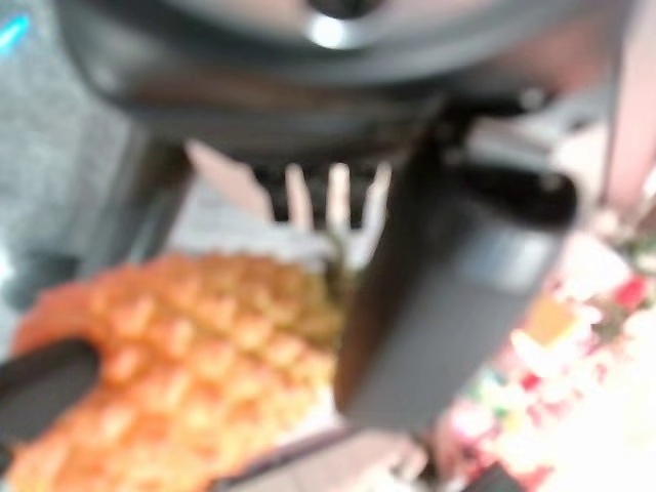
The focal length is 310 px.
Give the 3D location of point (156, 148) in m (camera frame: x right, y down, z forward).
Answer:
(-0.126, -0.074, 0.210)

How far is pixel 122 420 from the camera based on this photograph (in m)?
0.134

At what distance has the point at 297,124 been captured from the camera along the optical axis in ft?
0.197

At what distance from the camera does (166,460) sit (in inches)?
5.46

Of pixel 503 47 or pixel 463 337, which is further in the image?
pixel 463 337

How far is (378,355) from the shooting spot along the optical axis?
8.5 cm

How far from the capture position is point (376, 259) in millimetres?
69

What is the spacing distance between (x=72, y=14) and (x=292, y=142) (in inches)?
1.63

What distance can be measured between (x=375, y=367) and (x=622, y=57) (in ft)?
0.287

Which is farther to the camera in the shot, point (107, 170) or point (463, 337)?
point (107, 170)

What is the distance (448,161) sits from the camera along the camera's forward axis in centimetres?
4.9

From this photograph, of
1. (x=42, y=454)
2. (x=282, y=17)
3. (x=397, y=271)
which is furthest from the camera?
(x=42, y=454)

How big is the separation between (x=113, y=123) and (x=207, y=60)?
0.219 metres

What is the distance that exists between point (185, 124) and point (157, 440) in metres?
0.141

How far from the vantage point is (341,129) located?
0.199ft

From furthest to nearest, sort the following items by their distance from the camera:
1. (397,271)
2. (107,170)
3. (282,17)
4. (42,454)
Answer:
(107,170)
(42,454)
(397,271)
(282,17)

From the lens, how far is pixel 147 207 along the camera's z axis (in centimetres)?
24.0

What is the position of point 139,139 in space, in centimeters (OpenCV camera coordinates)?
(-13.3, -7.8, 20.4)

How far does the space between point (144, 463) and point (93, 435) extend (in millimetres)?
24

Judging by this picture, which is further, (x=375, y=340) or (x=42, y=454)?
(x=42, y=454)

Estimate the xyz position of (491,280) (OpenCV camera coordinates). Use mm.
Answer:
(25, 4, 53)

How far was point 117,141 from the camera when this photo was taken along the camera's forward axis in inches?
8.25

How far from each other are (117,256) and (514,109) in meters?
0.296
